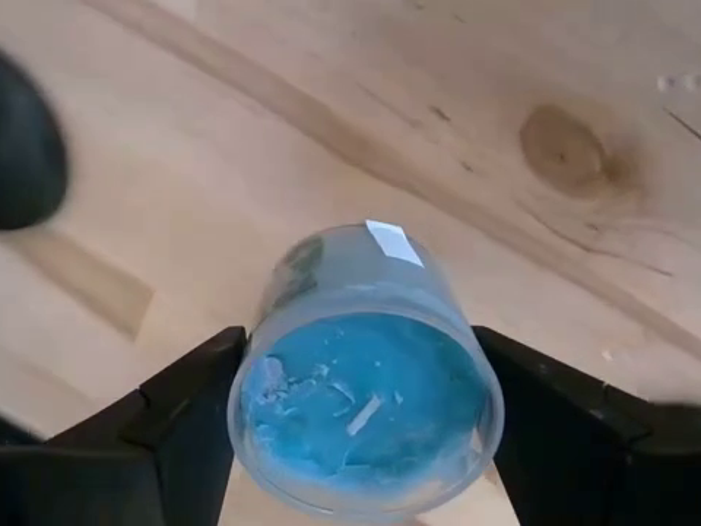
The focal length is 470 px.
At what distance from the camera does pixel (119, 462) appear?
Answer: 4.8 cm.
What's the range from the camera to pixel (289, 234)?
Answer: 16.2 cm.
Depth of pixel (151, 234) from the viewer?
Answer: 17.4 cm.
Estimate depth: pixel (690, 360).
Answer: 15.5 cm.
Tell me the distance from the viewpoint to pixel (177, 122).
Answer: 15.1 cm.
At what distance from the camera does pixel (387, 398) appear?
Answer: 9.3 cm.
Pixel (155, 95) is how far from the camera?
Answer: 14.8 cm.
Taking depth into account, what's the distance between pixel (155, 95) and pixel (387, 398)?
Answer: 12.0 cm.
